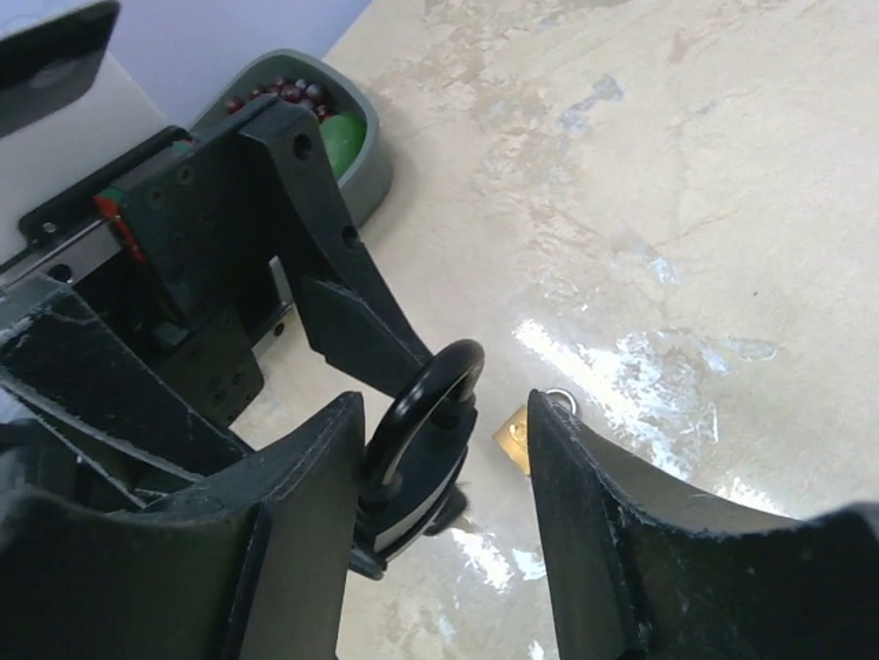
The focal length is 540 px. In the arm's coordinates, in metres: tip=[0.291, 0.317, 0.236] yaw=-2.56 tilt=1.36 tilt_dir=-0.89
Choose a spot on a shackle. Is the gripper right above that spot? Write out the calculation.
Shackle: at (433, 392)
Spot straight below the gripper: (449, 406)
Offset right in the image ≈ 0.009 m (as if seen from straight overhead; perspective puts the point's pixel left of the landing spot)
Offset up in the image ≈ -0.007 m (as if seen from straight overhead; perspective puts the point's pixel above the landing spot)
Image right, in the arm's axes = (cos(yaw), sin(yaw)) = (cos(-2.56), sin(-2.56)) = (-0.836, -0.549)
Image up, in the arm's axes = (-sin(yaw), cos(yaw)) = (0.549, -0.836)
Move = offset right × image right + offset up × image up = 0.009 × (-0.836, -0.549) + (-0.007) × (0.549, -0.836) = (-0.011, 0.001) m
Goal = tip + move = (0.291, 0.317) + (-0.011, 0.001) = (0.280, 0.318) m
Length of the move = √((-0.011)² + 0.001²) = 0.011 m
Lined up (within 0.02 m)? 0.011 < 0.02, so yes
